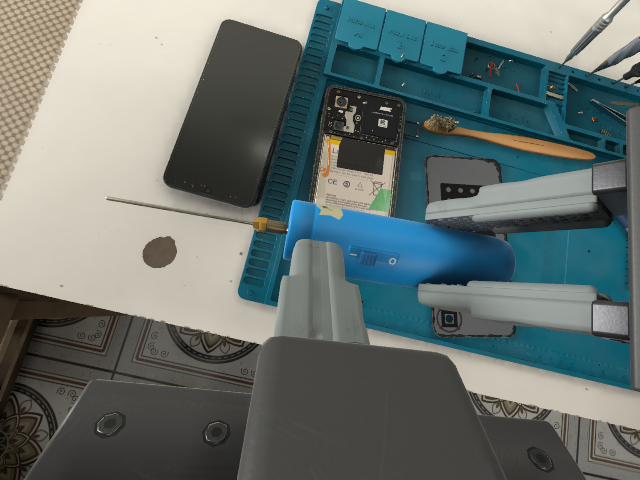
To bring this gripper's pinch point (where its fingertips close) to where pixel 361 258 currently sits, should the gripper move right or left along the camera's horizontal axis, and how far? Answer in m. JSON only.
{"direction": "right", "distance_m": 0.023}

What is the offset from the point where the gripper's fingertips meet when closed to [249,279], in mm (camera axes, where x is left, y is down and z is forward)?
(54, 20, 128)

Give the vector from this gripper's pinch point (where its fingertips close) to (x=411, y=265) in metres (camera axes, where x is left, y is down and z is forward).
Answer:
(-0.049, 0.001, 0.021)

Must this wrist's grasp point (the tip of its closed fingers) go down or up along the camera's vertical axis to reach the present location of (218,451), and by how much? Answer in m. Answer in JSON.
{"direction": "down", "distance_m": 0.023}

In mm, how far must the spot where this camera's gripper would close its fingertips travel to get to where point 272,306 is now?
139

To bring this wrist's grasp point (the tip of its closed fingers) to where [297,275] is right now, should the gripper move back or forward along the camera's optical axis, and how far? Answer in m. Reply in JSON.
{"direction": "back", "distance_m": 0.033}

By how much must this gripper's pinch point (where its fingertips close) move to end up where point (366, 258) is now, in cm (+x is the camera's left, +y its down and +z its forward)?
(-2.5, -0.3, 1.4)

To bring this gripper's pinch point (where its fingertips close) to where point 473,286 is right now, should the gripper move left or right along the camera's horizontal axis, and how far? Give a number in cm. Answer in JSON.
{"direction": "right", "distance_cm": 7.3}

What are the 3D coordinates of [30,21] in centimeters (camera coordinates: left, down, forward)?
(25.2, -19.0, 30.6)

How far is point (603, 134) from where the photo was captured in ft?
1.153

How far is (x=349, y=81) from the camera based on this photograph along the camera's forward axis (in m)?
0.324

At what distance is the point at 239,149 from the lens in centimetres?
29.0

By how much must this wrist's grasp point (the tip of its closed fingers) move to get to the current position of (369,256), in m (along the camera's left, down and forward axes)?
(-0.027, -0.004, 0.015)

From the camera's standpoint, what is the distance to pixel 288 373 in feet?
0.158

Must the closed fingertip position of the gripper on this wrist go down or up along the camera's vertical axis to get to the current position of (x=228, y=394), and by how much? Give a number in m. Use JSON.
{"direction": "down", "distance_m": 0.018}

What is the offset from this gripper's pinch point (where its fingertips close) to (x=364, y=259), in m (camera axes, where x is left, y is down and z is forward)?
(-0.024, -0.003, 0.015)

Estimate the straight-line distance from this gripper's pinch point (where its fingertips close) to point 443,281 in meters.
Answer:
0.073
